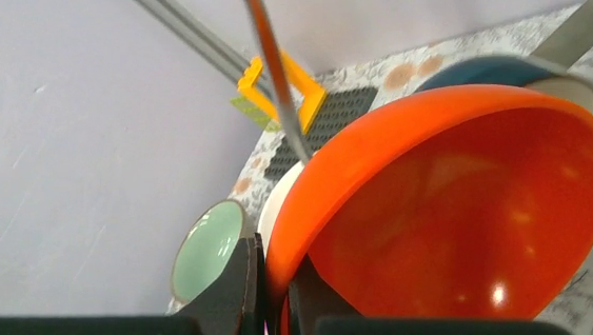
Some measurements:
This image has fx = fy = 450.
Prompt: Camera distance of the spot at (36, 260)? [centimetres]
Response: about 54.9 centimetres

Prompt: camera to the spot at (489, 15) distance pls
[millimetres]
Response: about 438 millimetres

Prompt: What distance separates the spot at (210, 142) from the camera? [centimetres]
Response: about 69.4 centimetres

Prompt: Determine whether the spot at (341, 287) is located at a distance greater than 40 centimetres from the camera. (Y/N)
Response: N

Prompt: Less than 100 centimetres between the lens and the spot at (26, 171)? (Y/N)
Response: Y

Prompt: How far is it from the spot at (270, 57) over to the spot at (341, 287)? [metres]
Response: about 0.142 metres

